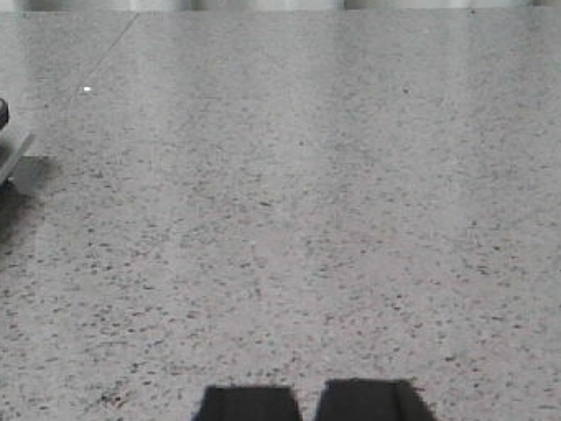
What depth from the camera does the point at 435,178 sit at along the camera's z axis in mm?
381

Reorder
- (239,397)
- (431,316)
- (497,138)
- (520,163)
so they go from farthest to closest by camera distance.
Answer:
1. (497,138)
2. (520,163)
3. (431,316)
4. (239,397)

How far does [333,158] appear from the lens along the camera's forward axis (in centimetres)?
40.3

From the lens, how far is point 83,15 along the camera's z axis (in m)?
0.679

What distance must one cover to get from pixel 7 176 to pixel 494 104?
10.73 inches

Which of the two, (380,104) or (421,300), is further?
(380,104)

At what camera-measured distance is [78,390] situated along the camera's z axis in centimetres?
24.8

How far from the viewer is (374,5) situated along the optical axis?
2.321 feet

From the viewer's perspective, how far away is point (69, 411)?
239mm

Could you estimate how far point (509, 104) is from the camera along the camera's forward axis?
1.538 ft

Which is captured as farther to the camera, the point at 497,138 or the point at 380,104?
the point at 380,104

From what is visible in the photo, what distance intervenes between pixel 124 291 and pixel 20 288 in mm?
39

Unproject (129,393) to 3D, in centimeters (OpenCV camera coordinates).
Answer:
(-4.6, 5.6, 24.6)

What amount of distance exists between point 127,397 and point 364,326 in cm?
8.2

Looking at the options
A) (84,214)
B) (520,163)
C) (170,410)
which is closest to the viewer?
(170,410)

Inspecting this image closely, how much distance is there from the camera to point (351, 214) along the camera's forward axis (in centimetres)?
35.0

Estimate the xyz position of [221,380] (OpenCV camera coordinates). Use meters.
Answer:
(-0.018, 0.053, 0.251)

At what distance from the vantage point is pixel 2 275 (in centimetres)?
30.9

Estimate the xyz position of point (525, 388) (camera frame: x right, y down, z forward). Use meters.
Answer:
(0.074, 0.054, 0.245)

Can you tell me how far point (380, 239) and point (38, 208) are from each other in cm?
15.2

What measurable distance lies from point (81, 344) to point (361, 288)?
0.101 metres

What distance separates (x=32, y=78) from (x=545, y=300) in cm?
37.1

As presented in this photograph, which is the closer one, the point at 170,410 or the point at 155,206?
the point at 170,410
